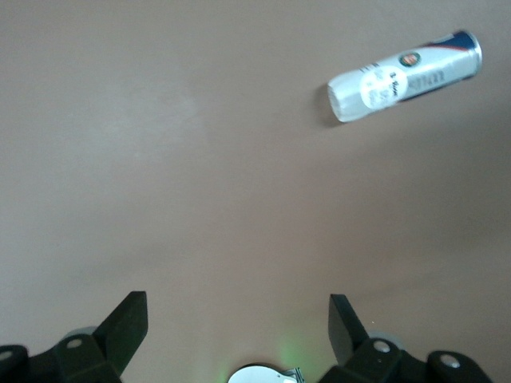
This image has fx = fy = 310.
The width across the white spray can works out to seventy millimetres.
